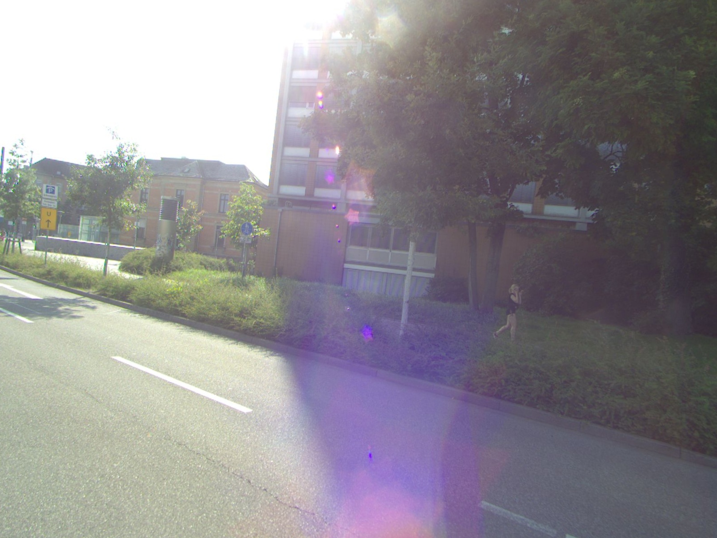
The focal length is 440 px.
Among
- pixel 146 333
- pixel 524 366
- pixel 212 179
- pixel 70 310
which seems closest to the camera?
pixel 524 366

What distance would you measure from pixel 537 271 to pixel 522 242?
3.37 meters

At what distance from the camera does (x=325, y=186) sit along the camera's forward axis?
4205 centimetres

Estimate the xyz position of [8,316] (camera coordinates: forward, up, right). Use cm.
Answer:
(830, -89, -678)

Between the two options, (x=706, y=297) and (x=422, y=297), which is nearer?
(x=706, y=297)

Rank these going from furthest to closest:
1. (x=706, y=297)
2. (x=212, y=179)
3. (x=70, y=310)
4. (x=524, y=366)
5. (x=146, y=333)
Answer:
(x=212, y=179) → (x=706, y=297) → (x=70, y=310) → (x=146, y=333) → (x=524, y=366)

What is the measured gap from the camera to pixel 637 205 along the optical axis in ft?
34.1

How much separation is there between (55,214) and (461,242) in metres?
20.7

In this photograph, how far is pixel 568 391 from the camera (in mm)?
5974

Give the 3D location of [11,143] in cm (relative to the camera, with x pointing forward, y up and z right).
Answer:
(2163, 604, -1733)

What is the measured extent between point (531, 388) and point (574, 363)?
1.24 m

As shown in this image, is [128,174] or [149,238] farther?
[149,238]

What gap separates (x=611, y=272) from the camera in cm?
2425

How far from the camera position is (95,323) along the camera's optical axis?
29.3ft

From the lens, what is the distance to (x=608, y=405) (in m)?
5.66

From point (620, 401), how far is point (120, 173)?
1423cm

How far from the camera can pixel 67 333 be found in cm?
747

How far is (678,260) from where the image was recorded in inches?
611

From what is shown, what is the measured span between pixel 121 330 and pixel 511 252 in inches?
866

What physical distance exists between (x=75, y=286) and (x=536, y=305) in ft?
68.1

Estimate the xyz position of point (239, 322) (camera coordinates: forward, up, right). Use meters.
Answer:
(9.19, -1.08, -2.51)

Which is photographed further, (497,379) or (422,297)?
(422,297)

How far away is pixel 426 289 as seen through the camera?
2645 cm
